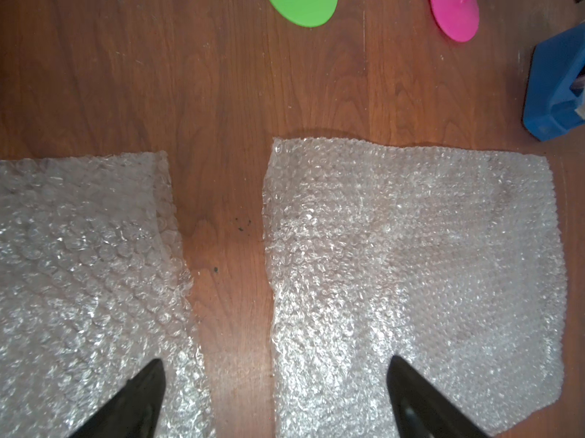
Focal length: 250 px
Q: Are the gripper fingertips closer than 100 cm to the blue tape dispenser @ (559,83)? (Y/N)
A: Y
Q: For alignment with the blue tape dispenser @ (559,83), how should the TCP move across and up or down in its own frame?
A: 31.9 cm right, 9.6 cm up
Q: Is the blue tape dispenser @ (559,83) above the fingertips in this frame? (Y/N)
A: Y
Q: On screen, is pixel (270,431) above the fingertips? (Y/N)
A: N
